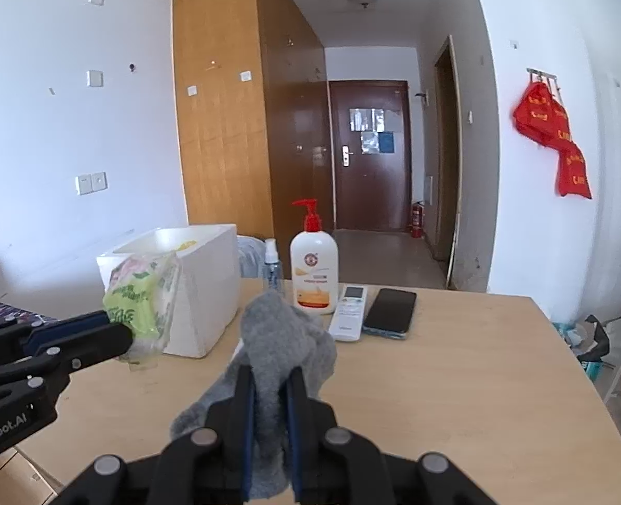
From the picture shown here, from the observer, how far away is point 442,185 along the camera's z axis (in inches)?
112.51

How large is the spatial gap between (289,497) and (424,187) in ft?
13.470

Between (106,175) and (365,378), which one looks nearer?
(365,378)

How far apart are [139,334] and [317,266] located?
0.392 metres

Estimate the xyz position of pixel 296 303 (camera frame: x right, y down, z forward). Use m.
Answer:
(-0.025, 0.091, 0.567)

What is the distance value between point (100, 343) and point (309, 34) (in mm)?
3592

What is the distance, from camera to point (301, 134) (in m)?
2.497

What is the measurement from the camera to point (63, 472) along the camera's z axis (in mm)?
198

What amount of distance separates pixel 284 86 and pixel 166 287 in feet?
7.278

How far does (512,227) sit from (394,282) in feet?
4.213

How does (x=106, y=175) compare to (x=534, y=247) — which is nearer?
(x=106, y=175)

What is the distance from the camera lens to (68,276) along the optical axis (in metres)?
1.062

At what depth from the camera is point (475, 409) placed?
31.5 cm

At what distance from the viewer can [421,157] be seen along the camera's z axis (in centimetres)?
389.1

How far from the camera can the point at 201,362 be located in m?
0.421

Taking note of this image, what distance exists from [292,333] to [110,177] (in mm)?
1565

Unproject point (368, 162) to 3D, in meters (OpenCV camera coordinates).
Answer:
(0.779, -1.197, 4.064)

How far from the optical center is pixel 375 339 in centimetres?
47.5

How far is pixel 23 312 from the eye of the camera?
0.561 meters

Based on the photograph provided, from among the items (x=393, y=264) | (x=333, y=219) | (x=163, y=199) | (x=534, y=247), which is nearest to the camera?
(x=534, y=247)

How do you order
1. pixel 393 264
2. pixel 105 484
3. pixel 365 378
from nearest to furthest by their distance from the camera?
1. pixel 105 484
2. pixel 365 378
3. pixel 393 264

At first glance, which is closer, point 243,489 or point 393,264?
point 243,489

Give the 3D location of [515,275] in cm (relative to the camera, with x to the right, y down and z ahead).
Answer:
(117.9, 8.6, 154.0)
